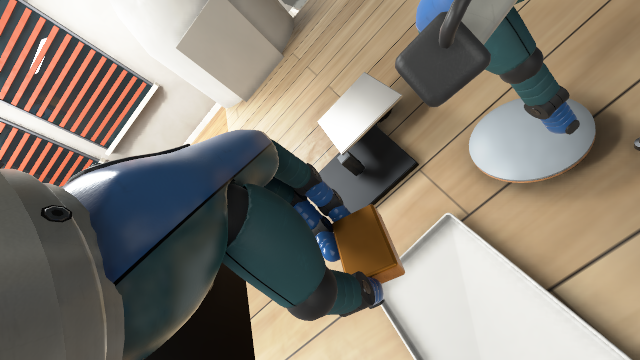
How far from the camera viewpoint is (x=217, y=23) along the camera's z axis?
0.908m

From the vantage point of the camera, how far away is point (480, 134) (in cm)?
31.9

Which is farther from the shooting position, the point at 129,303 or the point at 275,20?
the point at 275,20

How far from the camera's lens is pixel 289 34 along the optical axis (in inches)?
43.45

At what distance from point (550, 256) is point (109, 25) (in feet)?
15.637

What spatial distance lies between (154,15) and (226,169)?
111.0 centimetres

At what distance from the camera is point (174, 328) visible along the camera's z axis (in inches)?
2.44

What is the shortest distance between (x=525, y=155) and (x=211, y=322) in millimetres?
868

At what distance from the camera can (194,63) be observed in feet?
3.328

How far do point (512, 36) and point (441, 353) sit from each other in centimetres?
28.6

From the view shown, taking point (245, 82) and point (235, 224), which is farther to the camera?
point (245, 82)

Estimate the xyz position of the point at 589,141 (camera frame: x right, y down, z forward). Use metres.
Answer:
(0.256, -0.037, 0.250)

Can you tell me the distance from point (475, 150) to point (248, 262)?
31.9 cm

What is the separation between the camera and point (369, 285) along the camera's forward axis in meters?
0.134

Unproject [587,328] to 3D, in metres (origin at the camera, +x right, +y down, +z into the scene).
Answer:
(0.212, 0.118, 0.209)

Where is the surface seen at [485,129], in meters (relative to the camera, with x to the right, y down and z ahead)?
(0.199, -0.061, 0.316)

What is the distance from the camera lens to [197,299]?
0.220ft

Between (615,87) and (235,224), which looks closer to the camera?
(235,224)

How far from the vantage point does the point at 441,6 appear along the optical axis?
0.155 m

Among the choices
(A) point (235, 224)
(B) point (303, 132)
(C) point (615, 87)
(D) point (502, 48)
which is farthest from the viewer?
(B) point (303, 132)

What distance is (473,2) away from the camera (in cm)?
7.8

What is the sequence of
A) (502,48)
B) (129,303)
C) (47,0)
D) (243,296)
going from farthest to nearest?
(47,0), (243,296), (502,48), (129,303)

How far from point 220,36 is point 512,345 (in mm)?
1092
